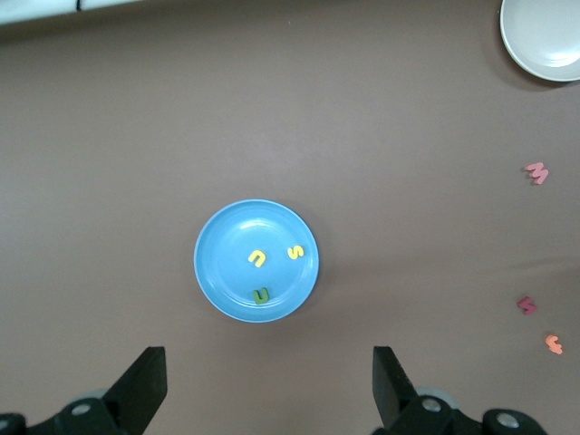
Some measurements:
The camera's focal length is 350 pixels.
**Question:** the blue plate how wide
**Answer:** 19.7 cm

